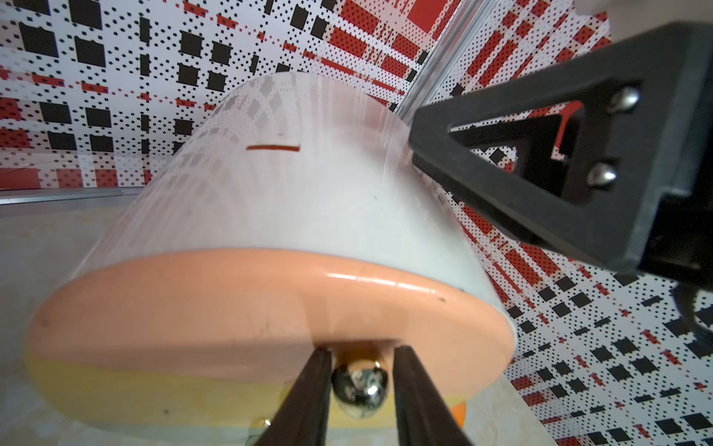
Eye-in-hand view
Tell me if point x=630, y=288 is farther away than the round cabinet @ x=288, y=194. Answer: yep
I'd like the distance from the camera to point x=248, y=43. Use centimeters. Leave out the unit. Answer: 30.5
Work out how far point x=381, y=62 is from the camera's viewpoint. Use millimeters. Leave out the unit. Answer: 435
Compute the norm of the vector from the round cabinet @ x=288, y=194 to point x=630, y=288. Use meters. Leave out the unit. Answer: 0.526
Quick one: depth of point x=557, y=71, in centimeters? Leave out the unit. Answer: 8.4
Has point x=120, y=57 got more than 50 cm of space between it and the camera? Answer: nope
